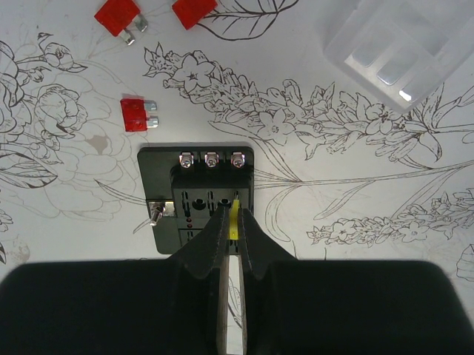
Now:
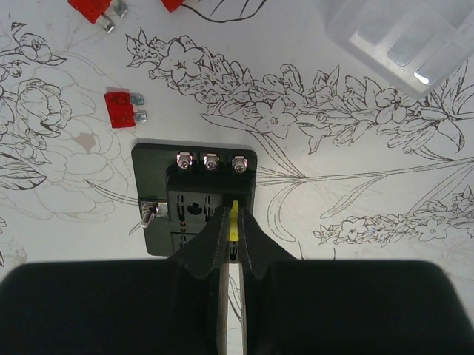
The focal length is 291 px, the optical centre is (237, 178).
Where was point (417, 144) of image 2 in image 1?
[401, 153]
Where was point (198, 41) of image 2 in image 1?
[210, 55]
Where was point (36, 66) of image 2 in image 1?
[58, 73]
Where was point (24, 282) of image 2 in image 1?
on the gripper
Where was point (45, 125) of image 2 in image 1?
[61, 127]
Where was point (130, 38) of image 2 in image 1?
[148, 51]
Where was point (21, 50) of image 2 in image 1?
[44, 58]
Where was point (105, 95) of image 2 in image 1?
[121, 101]
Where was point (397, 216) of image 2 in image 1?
[383, 218]
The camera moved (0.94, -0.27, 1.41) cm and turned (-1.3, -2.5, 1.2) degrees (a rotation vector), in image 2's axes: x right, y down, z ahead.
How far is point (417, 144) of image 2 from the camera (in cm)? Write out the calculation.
Same point in image 1: (401, 153)
Lens distortion: small
Corrected for the turn = (401, 153) rotated by (1.3, 2.5, -1.2) degrees = (418, 142)
Disparity in y = 142 - 144 = -2 px, too small to triangulate
Depth ~ 15.7 cm
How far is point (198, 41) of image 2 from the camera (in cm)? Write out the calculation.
Same point in image 1: (210, 55)
Lens distortion: small
Corrected for the turn = (210, 55) rotated by (1.3, 2.5, -1.2) degrees = (220, 48)
Disparity in x = 220 - 198 = 22 px
Pixels from centre = 220 - 237 = -17 px
Depth = (focal length * move right - pixels from centre * move ahead) / disparity = (291 * 0.94 - (-17) * 1.41) / 22 = (273.54 - (-23.97)) / 22 = 297.51 / 22 = 13.5 cm
